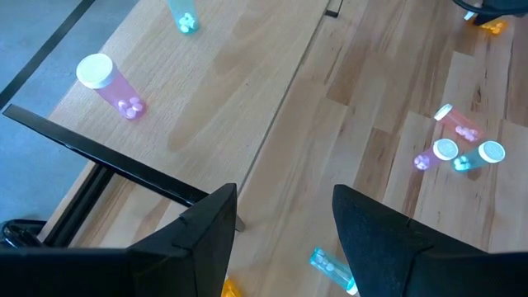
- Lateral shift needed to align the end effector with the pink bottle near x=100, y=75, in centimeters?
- 12.8 centimeters left
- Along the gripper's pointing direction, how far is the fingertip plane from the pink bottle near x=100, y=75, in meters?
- 0.099 meters
